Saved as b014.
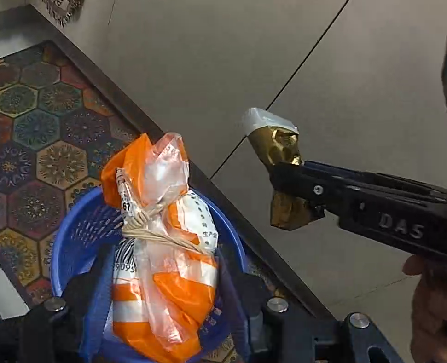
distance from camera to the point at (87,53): 63 cm
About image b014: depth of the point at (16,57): 57 cm
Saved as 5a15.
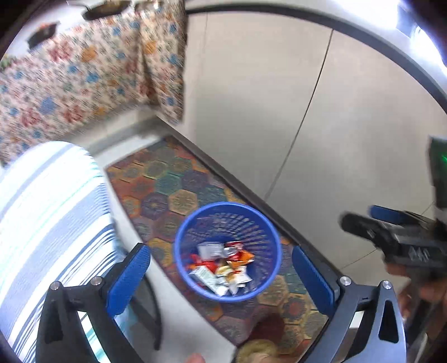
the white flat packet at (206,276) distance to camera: 45 cm
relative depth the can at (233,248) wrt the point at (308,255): 43 cm
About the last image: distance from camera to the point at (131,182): 67 cm
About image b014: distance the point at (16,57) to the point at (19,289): 62 cm
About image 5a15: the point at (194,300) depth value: 45 cm
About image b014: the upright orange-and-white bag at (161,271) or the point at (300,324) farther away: the upright orange-and-white bag at (161,271)
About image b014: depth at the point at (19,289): 35 cm
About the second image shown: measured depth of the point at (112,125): 82 cm
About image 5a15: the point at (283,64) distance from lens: 33 cm
